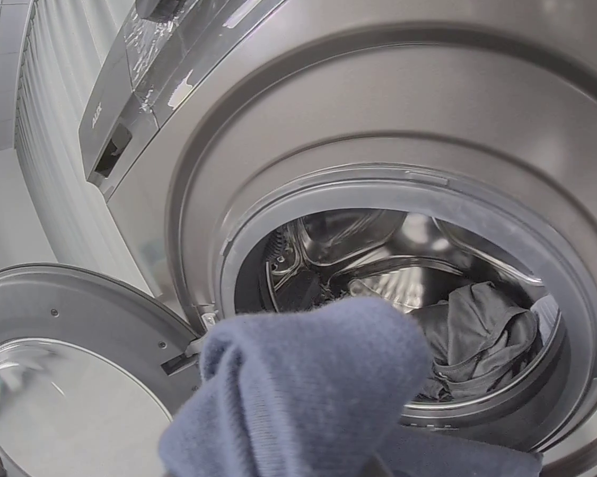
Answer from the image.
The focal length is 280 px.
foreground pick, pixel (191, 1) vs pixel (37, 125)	Pixel (191, 1).
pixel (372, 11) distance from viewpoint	99 millimeters.
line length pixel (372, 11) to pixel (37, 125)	3099 millimeters.
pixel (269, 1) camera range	113 millimeters.
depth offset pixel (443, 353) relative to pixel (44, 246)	-2345 millimeters.
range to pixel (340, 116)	139 millimeters.
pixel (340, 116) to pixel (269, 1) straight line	74 millimeters.
